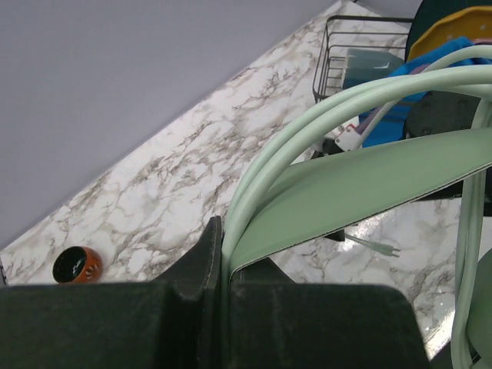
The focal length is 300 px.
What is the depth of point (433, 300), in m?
0.483
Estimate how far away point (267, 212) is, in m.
0.104
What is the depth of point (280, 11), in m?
0.751
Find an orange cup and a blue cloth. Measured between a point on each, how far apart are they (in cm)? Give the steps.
Orange cup: at (79, 264), depth ≈ 60.3 cm
Blue cloth: at (388, 131), depth ≈ 58.5 cm
Gap in the image plane ≈ 67.1 cm
Depth gap = 60.3 − 58.5 = 1.8 cm
Distance = √(gap in the image plane² + depth gap²) = √(67.1² + 1.8²) = 67.1 cm
